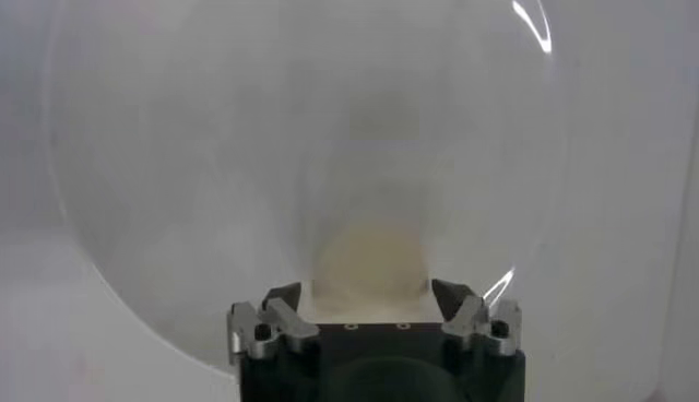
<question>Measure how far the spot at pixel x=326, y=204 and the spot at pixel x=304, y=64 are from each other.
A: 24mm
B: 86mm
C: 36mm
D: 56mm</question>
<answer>B</answer>
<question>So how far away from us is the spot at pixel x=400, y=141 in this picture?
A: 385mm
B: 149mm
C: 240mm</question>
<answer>C</answer>
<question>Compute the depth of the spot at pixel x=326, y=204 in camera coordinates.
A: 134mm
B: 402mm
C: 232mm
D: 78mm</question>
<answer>C</answer>
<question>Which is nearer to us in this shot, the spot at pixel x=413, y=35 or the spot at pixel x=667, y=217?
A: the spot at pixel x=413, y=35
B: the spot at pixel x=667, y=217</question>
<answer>A</answer>
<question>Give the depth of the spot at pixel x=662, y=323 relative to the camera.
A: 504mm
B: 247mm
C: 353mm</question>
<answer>C</answer>
